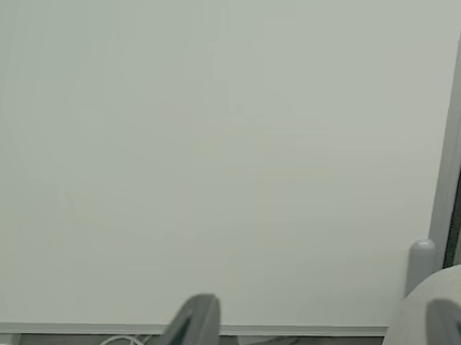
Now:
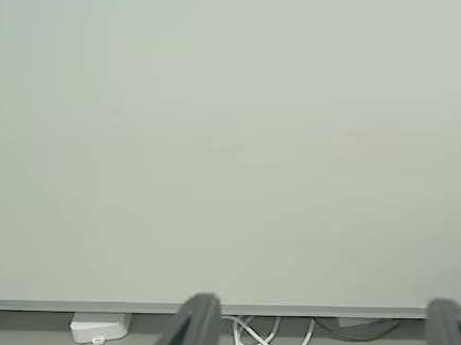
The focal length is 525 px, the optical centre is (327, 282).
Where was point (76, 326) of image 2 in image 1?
out of view
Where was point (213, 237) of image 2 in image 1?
[107, 256]
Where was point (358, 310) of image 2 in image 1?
[256, 328]
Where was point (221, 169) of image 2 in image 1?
[114, 189]
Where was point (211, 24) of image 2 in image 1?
[104, 47]
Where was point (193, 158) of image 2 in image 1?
[85, 177]
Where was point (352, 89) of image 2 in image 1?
[244, 117]
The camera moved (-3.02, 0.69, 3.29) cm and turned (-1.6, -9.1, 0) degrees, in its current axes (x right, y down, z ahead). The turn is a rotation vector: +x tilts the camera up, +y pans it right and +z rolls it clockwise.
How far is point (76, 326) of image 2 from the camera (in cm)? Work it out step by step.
Same point in image 1: out of view, so can't triangulate
Depth by eye ≈ 90.7 cm
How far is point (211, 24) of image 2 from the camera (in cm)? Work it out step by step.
Same point in image 1: (104, 47)
Lens distortion: small
Without the rotation = (104, 47) rotated by (1.6, 9.1, 0) degrees = (195, 42)
Disparity in y = 42 − 24 = 18 px
Pixels from centre = 42 − 282 = -240 px
Depth = (focal length × move down − pixels from centre × move ahead) / disparity = (525 × 0.69 − (-240) × 3.29) / 18 = (362.25 − (-789.6)) / 18 = 1151.85 / 18 = 64.0 cm
